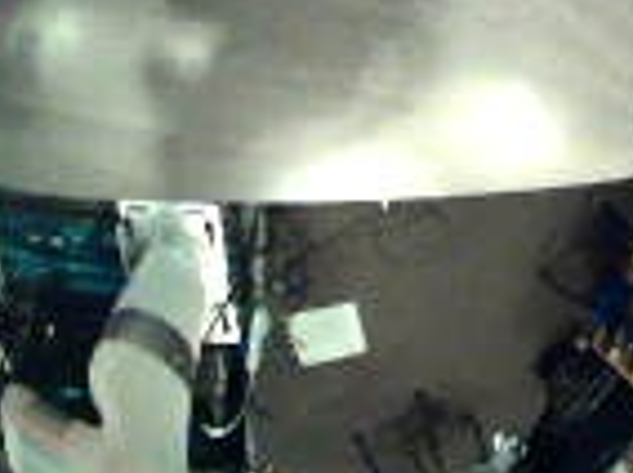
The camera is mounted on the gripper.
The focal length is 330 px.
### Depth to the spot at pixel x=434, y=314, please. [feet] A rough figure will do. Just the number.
5

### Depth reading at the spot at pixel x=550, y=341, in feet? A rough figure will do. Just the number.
5

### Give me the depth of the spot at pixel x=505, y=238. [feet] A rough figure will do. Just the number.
4

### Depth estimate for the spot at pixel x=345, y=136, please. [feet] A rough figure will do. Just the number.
1

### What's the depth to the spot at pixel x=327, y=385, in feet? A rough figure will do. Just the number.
5

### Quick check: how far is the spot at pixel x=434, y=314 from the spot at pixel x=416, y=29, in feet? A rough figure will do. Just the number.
4

